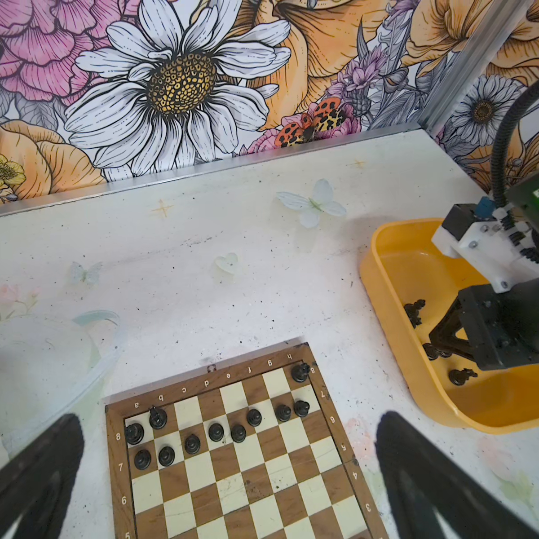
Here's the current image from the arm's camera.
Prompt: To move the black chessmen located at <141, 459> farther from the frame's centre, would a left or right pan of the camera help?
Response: right

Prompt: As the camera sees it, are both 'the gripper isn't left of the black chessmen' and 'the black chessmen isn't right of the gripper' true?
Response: yes

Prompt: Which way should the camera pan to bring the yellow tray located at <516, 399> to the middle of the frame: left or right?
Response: right

